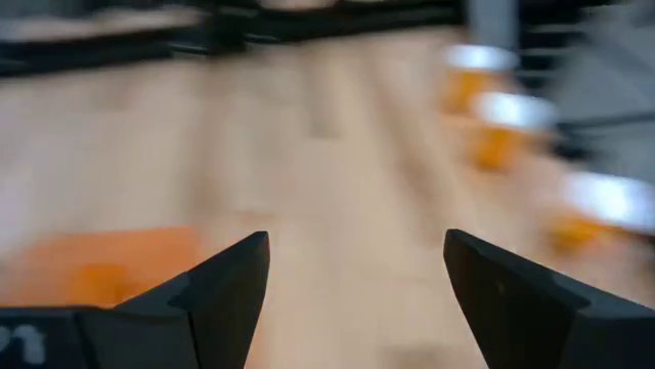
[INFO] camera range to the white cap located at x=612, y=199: 23.7 centimetres.
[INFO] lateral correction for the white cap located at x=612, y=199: Right.
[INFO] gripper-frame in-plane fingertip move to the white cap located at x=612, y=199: Right 19.3 centimetres and down 3.2 centimetres.
